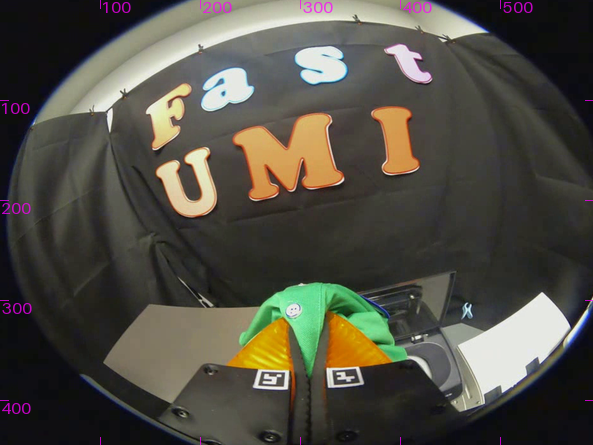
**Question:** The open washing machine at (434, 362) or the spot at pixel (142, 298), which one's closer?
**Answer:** the open washing machine at (434, 362)

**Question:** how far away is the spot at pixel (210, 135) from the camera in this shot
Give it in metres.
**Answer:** around 0.786 meters

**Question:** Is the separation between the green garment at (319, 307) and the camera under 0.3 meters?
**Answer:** yes

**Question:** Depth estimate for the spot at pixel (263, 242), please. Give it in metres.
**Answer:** around 0.954 meters

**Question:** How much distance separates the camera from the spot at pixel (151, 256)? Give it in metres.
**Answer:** around 0.955 meters

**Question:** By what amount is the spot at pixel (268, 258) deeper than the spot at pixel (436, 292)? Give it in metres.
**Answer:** around 0.630 meters

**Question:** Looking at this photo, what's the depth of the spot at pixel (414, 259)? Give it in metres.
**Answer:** around 0.890 meters

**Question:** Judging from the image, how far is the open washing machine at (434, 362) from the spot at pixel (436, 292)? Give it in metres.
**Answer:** around 0.267 meters

